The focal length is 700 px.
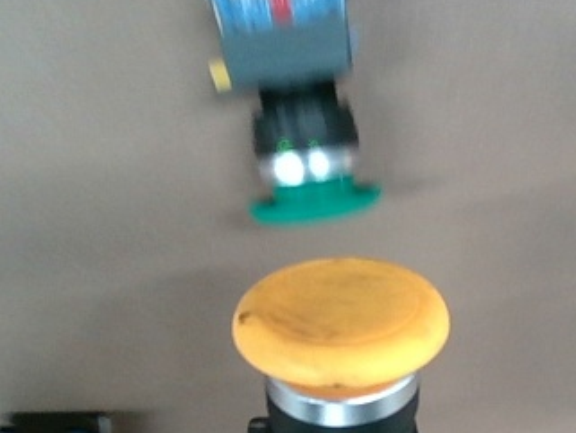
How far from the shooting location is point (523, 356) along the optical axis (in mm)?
229

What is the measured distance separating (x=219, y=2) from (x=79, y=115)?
0.202 ft

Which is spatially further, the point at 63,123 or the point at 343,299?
the point at 63,123

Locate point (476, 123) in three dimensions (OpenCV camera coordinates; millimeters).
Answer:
(58, -29, 212)

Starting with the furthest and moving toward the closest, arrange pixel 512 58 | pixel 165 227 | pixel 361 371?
pixel 165 227 > pixel 512 58 > pixel 361 371

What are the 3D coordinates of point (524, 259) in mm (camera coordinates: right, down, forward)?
(78, 14, 221)

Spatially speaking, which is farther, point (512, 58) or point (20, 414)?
point (20, 414)

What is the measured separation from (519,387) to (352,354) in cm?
13.9

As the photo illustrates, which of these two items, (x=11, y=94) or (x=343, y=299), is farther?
(x=11, y=94)

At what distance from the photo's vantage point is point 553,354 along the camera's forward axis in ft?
0.746

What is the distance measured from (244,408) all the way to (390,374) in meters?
0.134

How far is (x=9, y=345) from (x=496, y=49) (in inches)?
7.18

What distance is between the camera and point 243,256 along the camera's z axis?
0.228 meters

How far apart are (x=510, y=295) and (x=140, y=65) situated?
13.6cm

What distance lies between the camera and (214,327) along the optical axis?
235mm

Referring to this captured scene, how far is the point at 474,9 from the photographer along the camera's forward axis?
0.204 meters

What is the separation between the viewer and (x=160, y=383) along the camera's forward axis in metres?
0.241

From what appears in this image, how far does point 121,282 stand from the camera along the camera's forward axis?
0.233 metres

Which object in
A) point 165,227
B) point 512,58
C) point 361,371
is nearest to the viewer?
point 361,371

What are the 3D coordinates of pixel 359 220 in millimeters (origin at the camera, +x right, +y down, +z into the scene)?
(23, 1, 222)

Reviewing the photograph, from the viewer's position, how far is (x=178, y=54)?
0.705ft

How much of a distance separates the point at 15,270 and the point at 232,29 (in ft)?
0.355

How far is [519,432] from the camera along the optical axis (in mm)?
235
